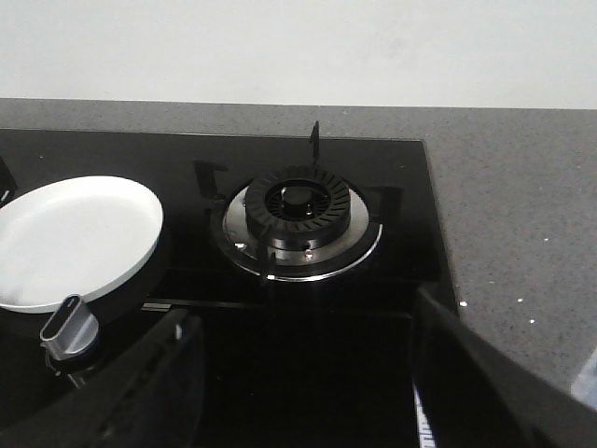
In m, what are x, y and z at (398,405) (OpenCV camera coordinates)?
(0.075, 0.139, 0.334)

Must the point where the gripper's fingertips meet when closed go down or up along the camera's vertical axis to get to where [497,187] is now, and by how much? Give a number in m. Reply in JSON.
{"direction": "up", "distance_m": 0.062}

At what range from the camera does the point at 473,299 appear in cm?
41.2

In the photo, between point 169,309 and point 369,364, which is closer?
point 369,364

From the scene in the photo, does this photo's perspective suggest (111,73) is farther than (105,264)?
Yes

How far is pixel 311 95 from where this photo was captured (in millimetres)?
691

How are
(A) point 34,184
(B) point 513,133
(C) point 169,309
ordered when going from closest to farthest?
(C) point 169,309
(A) point 34,184
(B) point 513,133

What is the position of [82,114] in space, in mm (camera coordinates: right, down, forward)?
(-316, -147, 687)

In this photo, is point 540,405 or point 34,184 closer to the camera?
point 540,405

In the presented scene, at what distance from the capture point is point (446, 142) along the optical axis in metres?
0.608

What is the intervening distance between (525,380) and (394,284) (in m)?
0.348

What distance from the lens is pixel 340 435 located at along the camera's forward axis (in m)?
0.320

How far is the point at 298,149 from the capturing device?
23.46 inches

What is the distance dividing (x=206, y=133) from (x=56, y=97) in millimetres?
277

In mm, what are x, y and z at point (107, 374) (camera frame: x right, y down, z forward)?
(-34, 29, 83)

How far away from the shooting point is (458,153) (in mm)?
587

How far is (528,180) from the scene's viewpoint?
1.777 ft

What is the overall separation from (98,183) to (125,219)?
65 millimetres

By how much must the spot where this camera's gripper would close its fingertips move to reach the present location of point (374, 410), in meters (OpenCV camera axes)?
(0.054, 0.110, 0.216)

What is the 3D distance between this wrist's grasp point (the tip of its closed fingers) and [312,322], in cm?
28.1

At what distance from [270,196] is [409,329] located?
0.636 feet

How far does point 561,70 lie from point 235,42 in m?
0.451

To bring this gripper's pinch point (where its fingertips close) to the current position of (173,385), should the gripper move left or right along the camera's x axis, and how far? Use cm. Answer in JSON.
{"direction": "left", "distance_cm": 2.8}

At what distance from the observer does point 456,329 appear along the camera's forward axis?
0.095m

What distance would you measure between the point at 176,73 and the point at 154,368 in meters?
0.662

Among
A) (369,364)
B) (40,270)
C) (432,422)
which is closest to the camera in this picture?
(432,422)

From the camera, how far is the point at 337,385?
0.348 metres
